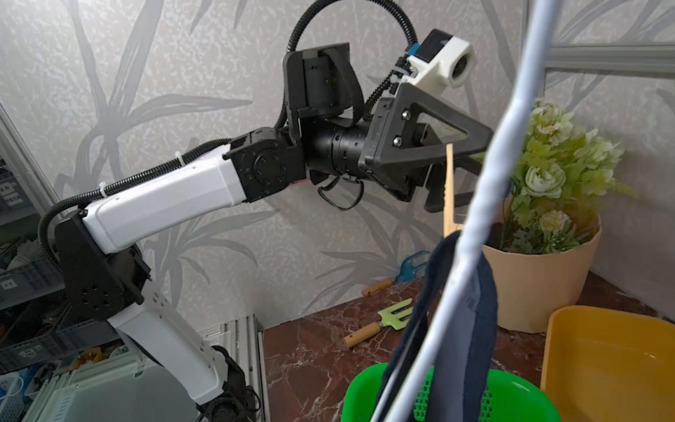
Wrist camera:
(1) For this image, is the spot at 464,124 less than 0.17 meters away from the camera? (yes/no)
Solution: no
(2) depth of the spot at 275,258
I need it in m. Just the number.
Solution: 0.815
(3) closer to camera: the spot at 268,407 or the spot at 373,259?
Solution: spot at 268,407
(4) 0.3 meters: is the spot at 131,108 farther than that from the camera? (yes/no)
Solution: yes
